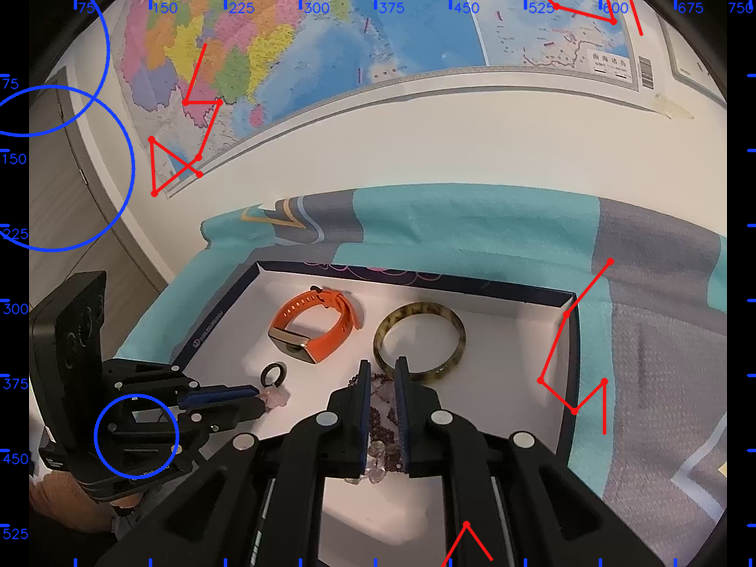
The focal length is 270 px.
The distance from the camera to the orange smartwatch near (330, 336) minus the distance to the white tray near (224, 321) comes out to -6.2 cm.
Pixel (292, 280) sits 26.3 cm from the camera.
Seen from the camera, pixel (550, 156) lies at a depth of 17.2 cm.
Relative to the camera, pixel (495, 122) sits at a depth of 17.5 cm.
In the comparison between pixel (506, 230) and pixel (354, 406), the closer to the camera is pixel (354, 406).
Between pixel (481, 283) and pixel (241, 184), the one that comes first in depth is pixel (481, 283).
